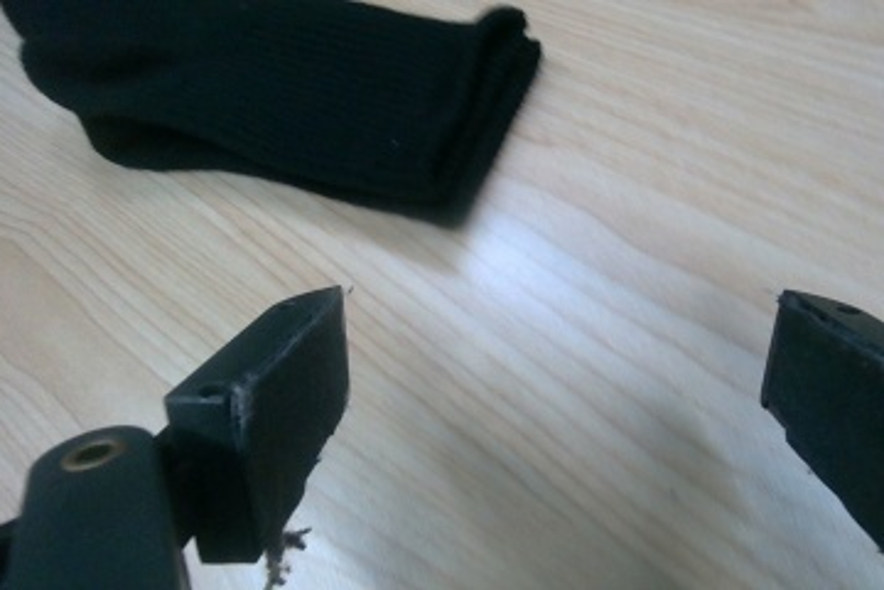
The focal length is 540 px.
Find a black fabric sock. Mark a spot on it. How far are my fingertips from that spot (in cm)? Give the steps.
Where the fingertips would meet: pixel (544, 325), depth ≈ 11.2 cm
Black fabric sock: pixel (349, 99), depth ≈ 16.2 cm
Ahead = object depth - fingertip depth = 16.2 - 11.2 = 5.0 cm
Right of the fingertips ≈ -5.5 cm
Down from the fingertips ≈ -6.6 cm
Total distance = sqrt(ahead^2 + right^2 + down^2) = sqrt(5.0^2 + (-5.5)^2 + (-6.6)^2) = 9.9 cm
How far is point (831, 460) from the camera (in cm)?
7.9
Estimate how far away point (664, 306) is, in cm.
13.5
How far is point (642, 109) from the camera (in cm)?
16.6
